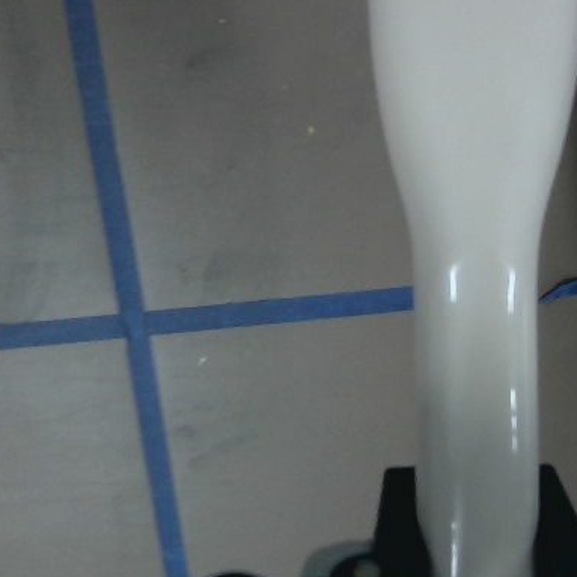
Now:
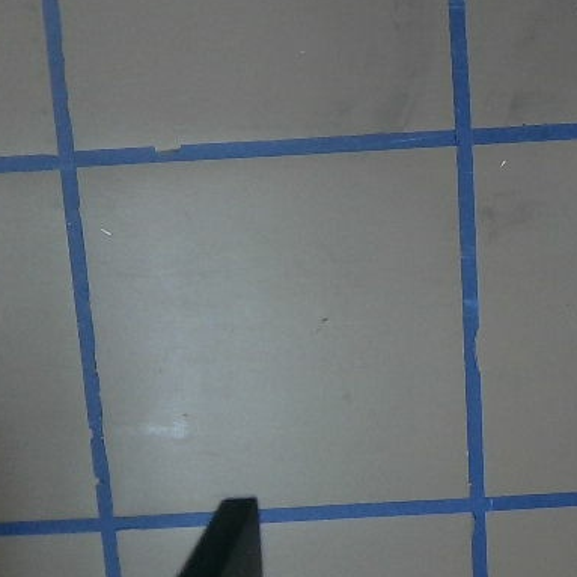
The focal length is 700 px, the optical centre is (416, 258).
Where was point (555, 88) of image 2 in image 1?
[274, 243]
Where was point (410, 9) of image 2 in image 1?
[17, 128]
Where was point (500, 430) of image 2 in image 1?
out of view
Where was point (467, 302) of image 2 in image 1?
[172, 552]
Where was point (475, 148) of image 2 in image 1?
[152, 339]
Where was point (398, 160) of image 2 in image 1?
[34, 361]
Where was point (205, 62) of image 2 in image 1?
out of view
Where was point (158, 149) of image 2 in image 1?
out of view
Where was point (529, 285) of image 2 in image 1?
[263, 525]
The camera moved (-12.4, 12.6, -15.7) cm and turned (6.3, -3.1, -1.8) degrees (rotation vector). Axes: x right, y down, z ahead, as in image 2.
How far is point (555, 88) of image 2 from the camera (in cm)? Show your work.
In image 1: (274, 243)
Lens distortion: small
Corrected for the turn = (274, 243) rotated by (-6.3, 3.1, 1.8) degrees = (312, 316)
Disparity in x = 312 - 555 = -243 px
Pixels from centre = 312 - 416 = -104 px
Depth = (focal length × move right - pixels from centre × move ahead) / disparity = (700 × (-12.4) - (-104) × (-15.7)) / (-243) = (-8680 - 1632.8) / (-243) = -10312.8 / (-243) = 42.4 cm
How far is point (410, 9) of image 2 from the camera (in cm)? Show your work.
In image 1: (17, 128)
Lens distortion: small
Corrected for the turn = (17, 128) rotated by (-6.3, 3.1, 1.8) degrees = (74, 198)
Disparity in x = 74 - 410 = -336 px
Pixels from centre = 74 - 416 = -342 px
Depth = (focal length × move right - pixels from centre × move ahead) / disparity = (700 × (-12.4) - (-342) × (-15.7)) / (-336) = (-8680 - 5369.4) / (-336) = -14049.4 / (-336) = 41.8 cm
